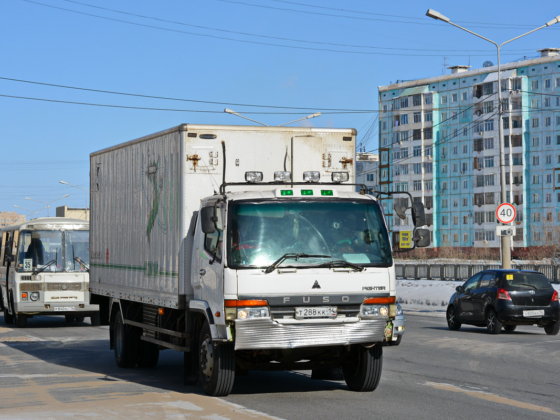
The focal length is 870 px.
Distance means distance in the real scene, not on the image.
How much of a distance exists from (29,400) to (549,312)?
14434 mm

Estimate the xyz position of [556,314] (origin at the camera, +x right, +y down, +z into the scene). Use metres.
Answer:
(6.69, 2.53, 21.14)

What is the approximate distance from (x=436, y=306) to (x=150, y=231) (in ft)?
88.0

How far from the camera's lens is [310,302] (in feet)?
31.3

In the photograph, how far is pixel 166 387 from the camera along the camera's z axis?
11.4 meters

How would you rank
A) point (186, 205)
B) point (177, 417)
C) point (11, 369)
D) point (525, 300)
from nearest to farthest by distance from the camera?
point (177, 417) → point (186, 205) → point (11, 369) → point (525, 300)

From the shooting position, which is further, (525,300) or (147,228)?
(525,300)

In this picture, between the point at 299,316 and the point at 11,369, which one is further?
the point at 11,369

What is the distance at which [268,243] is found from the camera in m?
9.72

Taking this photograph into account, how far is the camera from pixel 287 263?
9.60 m

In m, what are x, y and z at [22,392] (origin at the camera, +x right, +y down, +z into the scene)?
(-3.20, 2.27, 10.84)

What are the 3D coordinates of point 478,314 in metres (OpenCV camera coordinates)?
(5.03, 2.64, 22.18)

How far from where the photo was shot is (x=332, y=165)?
11.7 meters

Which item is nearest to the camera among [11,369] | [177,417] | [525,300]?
[177,417]

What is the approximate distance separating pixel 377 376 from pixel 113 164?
5985 millimetres

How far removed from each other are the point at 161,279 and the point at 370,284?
3.16 metres

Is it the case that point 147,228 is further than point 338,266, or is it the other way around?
point 147,228

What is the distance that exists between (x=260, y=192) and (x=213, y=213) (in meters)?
0.62

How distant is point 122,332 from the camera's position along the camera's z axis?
13.8 meters

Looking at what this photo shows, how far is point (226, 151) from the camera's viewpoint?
1115 centimetres

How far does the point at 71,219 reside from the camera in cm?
2429

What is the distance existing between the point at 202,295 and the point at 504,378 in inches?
185

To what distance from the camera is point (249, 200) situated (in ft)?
32.6
